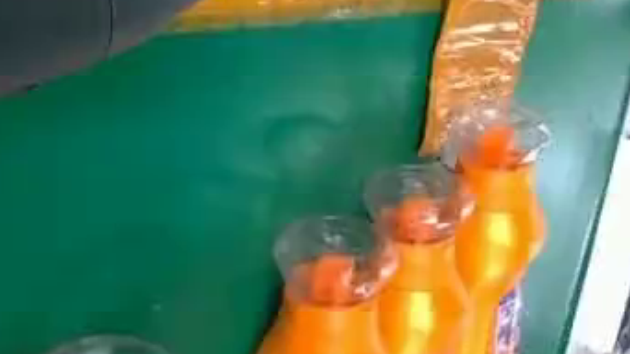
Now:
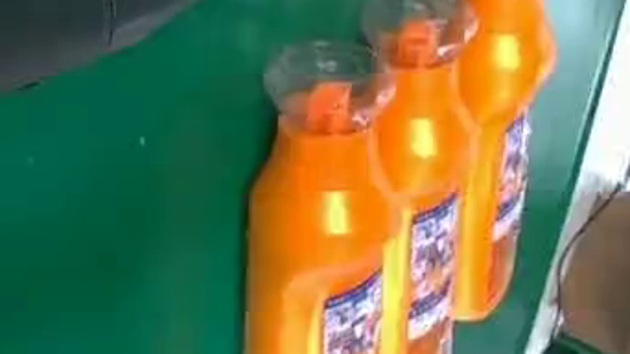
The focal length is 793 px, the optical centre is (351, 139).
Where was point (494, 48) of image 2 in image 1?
[488, 226]
